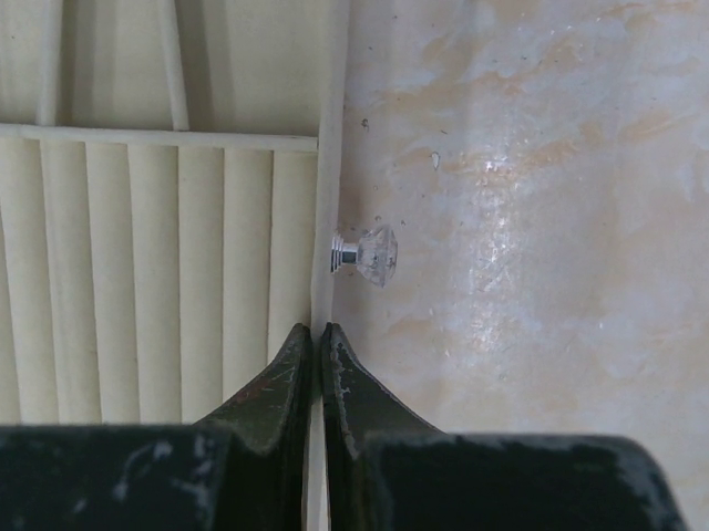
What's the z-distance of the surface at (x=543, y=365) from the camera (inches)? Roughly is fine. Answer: approx. 8 inches
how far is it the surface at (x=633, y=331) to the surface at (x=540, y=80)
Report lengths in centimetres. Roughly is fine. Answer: approx. 11 centimetres
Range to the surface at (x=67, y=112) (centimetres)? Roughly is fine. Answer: approx. 19 centimetres
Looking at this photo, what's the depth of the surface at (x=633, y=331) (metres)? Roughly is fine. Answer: approx. 0.20 metres
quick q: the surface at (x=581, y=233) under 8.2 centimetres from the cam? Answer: no
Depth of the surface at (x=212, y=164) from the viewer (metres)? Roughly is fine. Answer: approx. 0.18 metres
